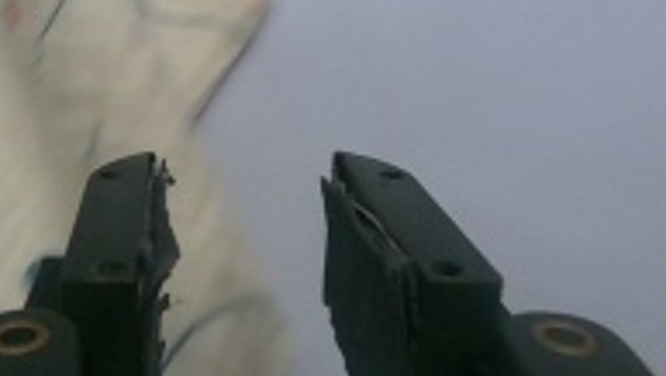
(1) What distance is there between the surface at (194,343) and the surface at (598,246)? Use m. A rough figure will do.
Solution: 0.10 metres.
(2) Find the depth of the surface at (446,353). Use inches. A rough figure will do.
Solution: 3 inches.
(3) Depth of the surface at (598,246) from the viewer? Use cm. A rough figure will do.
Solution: 18 centimetres.
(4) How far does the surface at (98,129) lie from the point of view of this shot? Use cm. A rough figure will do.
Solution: 16 centimetres.
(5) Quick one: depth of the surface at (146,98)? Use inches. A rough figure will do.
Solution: 7 inches.
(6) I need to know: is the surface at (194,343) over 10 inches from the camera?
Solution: No.
